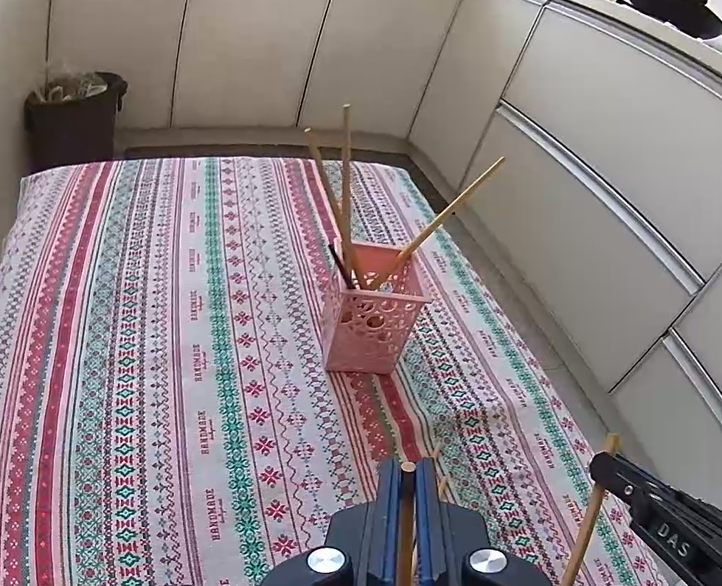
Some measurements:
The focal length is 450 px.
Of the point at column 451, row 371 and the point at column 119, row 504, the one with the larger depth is the point at column 451, row 371.
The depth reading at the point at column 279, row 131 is 55 inches.
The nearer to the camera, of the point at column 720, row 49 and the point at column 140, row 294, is the point at column 140, row 294.
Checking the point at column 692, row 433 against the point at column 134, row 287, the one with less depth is the point at column 134, row 287.
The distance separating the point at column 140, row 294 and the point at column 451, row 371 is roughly 13 inches.
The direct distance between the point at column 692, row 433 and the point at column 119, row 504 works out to 34 inches.
